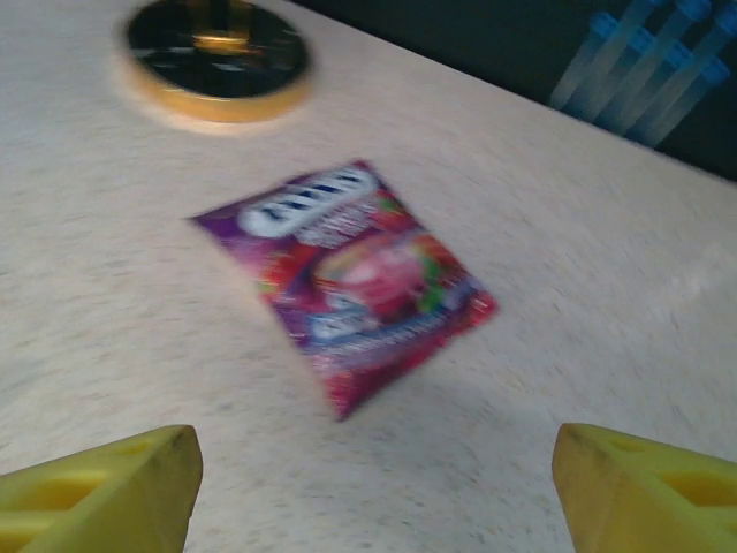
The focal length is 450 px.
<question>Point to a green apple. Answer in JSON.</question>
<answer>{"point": null}</answer>
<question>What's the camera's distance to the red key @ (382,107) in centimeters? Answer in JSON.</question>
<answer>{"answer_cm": null}</answer>
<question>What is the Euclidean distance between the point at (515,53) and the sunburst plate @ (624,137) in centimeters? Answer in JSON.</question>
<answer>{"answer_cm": null}</answer>
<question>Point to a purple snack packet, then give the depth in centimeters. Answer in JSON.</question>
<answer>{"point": [346, 277], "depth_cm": 26.4}</answer>
